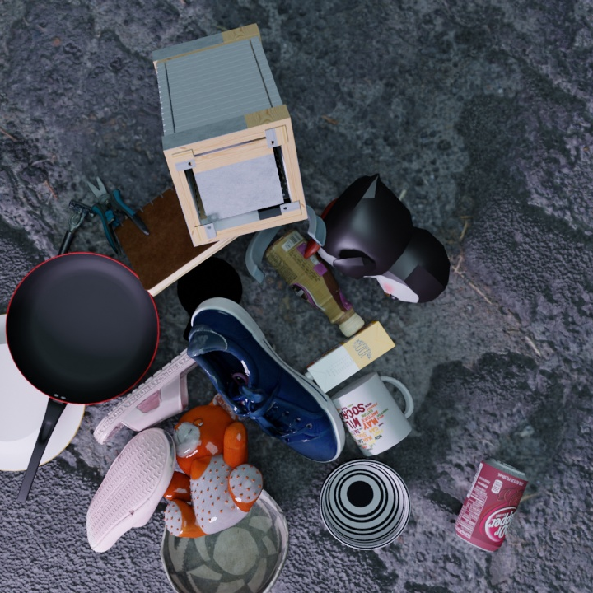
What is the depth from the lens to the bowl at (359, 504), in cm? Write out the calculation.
Edges: (364, 458), (364, 550)
True span across the line of sight ≈ 12.6 cm
Apparent span = 550 − 458 = 92 px
Focal length ≈ 760 px
Depth = focal length × true span ÷ apparent span = 760 × 12.6 ÷ 92 = 104.1 cm
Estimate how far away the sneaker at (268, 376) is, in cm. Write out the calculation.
Edges: (193, 312), (335, 460)
True span across the line of sight ≈ 26.5 cm
Apparent span = √((335 − 193)² + (460 − 312)²) = 205 px
Depth = focal length × true span ÷ apparent span = 760 × 26.5 ÷ 205 = 98.2 cm
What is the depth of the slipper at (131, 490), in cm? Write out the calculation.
Edges: (164, 430), (97, 552)
True span across the line of sight ≈ 19.0 cm
Apparent span = √((164 − 97)² + (552 − 430)²) = 139 px
Depth = focal length × true span ÷ apparent span = 760 × 19.0 ÷ 139 = 103.9 cm
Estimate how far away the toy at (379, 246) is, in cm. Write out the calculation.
Edges: (338, 195), (433, 300)
True span across the line of sight ≈ 18.8 cm
Apparent span = √((433 − 338)² + (300 − 195)²) = 142 px
Depth = focal length × true span ÷ apparent span = 760 × 18.8 ÷ 142 = 100.6 cm
